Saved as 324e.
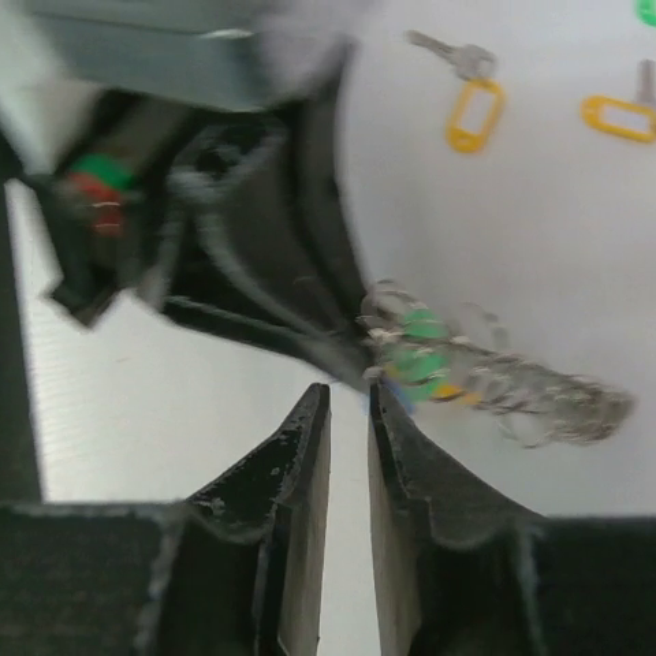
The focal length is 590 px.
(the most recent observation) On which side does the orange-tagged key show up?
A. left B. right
B
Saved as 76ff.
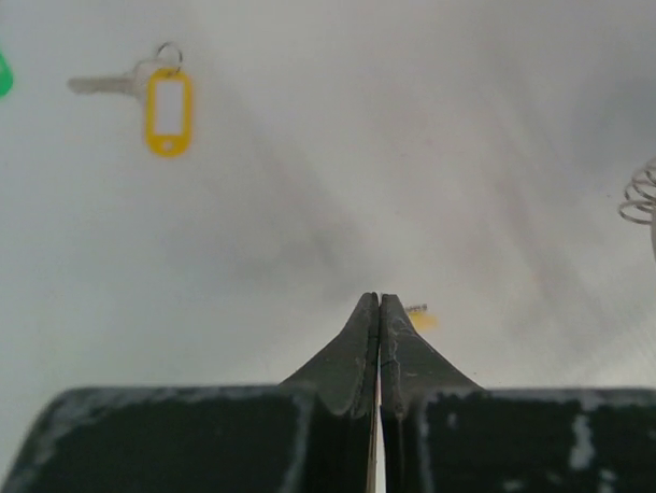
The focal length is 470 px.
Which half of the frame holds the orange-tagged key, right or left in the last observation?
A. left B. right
A
